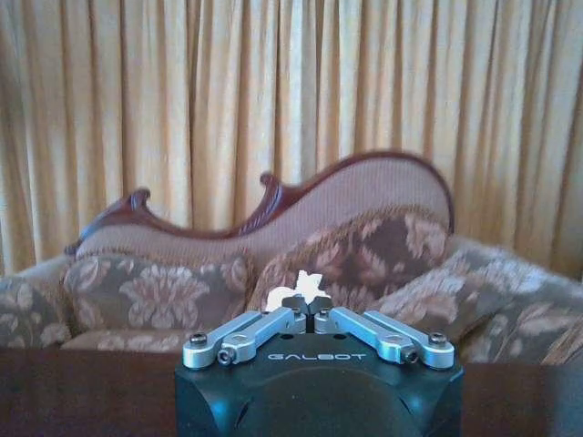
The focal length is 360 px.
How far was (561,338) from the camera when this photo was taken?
2.397 ft

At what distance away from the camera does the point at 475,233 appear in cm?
212.9

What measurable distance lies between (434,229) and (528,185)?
4.027ft

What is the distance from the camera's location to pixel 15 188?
2.082 m

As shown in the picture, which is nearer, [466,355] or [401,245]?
[466,355]

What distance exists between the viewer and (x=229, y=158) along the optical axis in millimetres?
2057

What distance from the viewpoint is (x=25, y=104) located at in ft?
6.592

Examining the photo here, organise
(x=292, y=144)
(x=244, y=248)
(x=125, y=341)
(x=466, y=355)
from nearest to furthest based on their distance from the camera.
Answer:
(x=466, y=355), (x=125, y=341), (x=244, y=248), (x=292, y=144)

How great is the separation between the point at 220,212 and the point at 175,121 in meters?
0.577

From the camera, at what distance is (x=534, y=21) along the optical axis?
1.951 metres

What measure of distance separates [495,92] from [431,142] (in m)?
0.455

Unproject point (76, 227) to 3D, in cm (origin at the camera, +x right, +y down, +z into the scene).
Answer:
(-127.7, 3.9, 214.6)

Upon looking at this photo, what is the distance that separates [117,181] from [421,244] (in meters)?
1.711

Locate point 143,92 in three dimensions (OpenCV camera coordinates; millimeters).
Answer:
(-819, -730, 2014)

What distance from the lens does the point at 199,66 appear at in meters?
1.989

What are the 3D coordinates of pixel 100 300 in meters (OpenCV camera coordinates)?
(-0.674, 0.289, 1.276)

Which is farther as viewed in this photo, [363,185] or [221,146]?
[221,146]

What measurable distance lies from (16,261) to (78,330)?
121.5 cm

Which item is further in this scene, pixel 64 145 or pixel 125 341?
pixel 64 145

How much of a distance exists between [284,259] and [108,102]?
1.466m

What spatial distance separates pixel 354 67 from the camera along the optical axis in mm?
1991

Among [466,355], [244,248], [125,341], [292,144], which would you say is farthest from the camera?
[292,144]

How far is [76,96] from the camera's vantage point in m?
2.007
